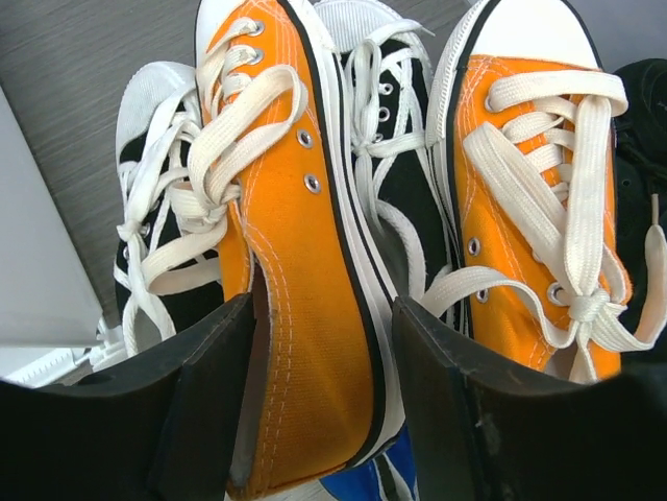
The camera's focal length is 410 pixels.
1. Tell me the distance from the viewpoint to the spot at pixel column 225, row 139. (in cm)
About 14.7 cm.
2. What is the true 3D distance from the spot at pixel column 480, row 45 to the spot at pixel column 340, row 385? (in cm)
Roughly 15.9 cm.
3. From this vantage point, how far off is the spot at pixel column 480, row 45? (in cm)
Maybe 18.3 cm.
